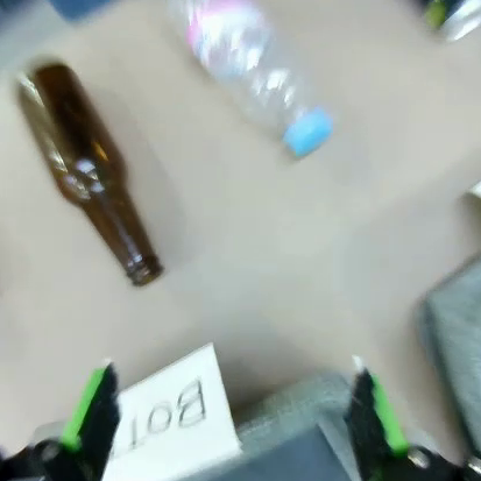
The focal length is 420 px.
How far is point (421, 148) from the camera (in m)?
0.290
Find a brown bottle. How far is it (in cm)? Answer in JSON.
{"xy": [84, 162], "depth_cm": 28.2}
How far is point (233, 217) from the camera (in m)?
0.312
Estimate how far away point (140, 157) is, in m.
0.324
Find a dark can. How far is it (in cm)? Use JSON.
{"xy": [454, 15], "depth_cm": 25.3}
